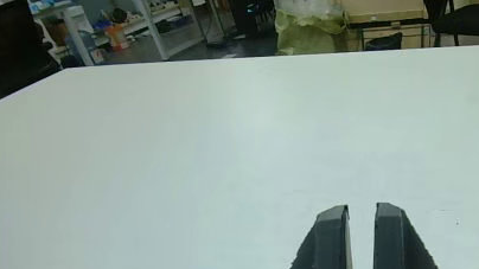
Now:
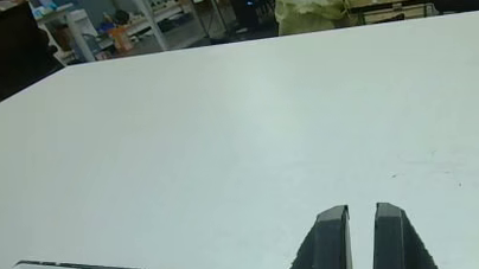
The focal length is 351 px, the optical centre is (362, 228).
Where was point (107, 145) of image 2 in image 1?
[107, 157]
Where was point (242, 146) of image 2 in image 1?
[244, 169]
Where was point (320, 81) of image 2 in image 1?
[322, 106]
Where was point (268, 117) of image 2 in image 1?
[271, 140]
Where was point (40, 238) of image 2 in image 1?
[38, 253]
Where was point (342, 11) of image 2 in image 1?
[341, 26]
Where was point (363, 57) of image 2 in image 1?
[365, 84]
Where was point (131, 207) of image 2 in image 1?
[131, 226]
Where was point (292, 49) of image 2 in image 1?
[295, 69]
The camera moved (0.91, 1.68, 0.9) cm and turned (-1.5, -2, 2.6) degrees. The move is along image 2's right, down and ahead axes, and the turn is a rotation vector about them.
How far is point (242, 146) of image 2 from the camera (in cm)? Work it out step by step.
Same point in image 1: (244, 169)
Lens distortion: small
With the camera's turn undone = (244, 169) rotated by (1.5, 2, -2.6) degrees = (254, 165)
Parallax in y = 165 - 146 = 19 px
Pixels from centre = 165 - 228 = -63 px
Depth = (focal length · move down - pixels from centre · move ahead) / parallax = (351 · 1.68 - (-63) · 0.9) / 19 = (589.68 - (-56.7)) / 19 = 646.38 / 19 = 34.0 cm
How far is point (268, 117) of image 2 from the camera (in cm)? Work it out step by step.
Same point in image 1: (271, 140)
Lens distortion: small
With the camera's turn undone = (271, 140) rotated by (1.5, 2, -2.6) degrees = (279, 135)
Parallax in y = 135 - 117 = 18 px
Pixels from centre = 135 - 228 = -93 px
Depth = (focal length · move down - pixels from centre · move ahead) / parallax = (351 · 1.68 - (-93) · 0.9) / 18 = (589.68 - (-83.7)) / 18 = 673.38 / 18 = 37.4 cm
